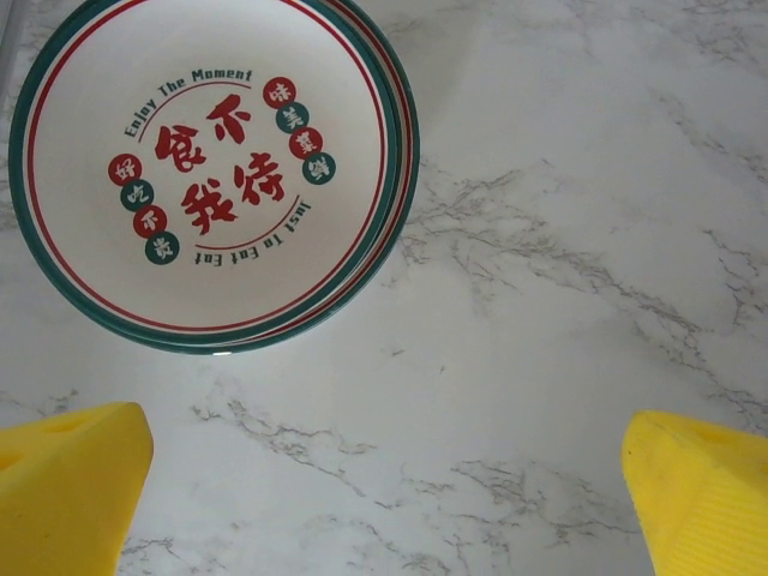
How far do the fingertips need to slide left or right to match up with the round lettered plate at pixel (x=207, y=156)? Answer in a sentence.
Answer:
Relative to the jaws, the side-to-side position of the round lettered plate at pixel (x=207, y=156) is 3.6 inches to the left.
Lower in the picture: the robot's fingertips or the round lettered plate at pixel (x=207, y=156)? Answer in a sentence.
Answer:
The robot's fingertips are lower in the picture.
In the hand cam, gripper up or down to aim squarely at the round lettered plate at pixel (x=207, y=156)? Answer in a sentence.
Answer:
To aim directly at the round lettered plate at pixel (x=207, y=156), the end effector must shift, in its own camera frame, up.
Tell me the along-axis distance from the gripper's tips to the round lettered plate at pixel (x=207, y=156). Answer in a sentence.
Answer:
Counting only the direction the gripper points, the round lettered plate at pixel (x=207, y=156) is ahead of the jaw tips by 6.4 inches.
